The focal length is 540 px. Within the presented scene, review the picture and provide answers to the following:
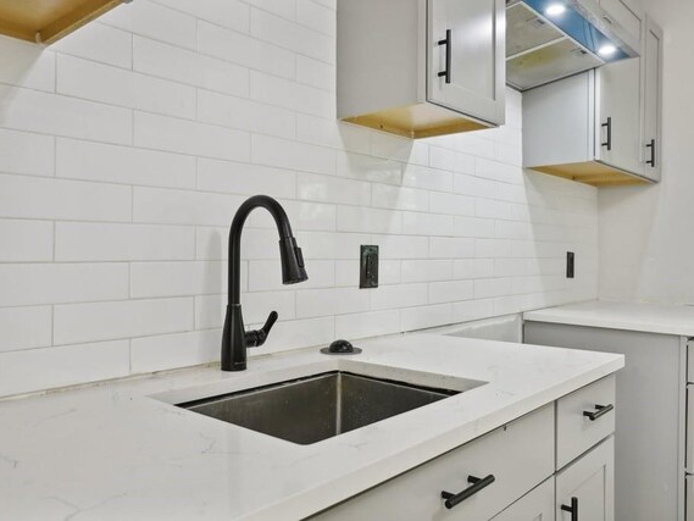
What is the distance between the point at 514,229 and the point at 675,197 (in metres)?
1.15

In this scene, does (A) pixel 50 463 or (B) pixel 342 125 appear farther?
(B) pixel 342 125

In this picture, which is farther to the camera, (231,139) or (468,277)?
(468,277)

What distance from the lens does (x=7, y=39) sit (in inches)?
38.2

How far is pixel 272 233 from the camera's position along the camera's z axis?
1.44 metres

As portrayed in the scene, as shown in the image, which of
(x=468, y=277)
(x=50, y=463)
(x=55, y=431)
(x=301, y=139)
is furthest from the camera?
(x=468, y=277)

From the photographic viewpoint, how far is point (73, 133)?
106 centimetres

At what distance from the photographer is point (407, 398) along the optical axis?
4.16 feet

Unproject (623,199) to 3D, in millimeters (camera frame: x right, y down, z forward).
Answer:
(1599, -352, 3123)

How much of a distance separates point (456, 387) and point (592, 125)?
173 centimetres

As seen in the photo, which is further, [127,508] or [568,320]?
[568,320]

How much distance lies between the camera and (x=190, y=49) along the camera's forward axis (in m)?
1.26

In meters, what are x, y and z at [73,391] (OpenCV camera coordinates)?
(-0.52, 0.25, 1.03)

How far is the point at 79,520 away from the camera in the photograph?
539 mm

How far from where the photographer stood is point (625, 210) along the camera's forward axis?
3.12 metres

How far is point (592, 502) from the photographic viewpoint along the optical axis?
1403mm

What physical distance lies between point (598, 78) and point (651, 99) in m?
0.66

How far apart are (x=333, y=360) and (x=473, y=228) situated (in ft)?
3.43

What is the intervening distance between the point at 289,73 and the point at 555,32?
110 cm

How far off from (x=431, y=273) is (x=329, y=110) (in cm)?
71

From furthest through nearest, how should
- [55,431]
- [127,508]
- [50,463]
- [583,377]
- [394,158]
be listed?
[394,158] > [583,377] > [55,431] > [50,463] > [127,508]

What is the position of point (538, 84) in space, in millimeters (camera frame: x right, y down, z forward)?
(904, -829, 2554)

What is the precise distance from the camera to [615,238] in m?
3.16
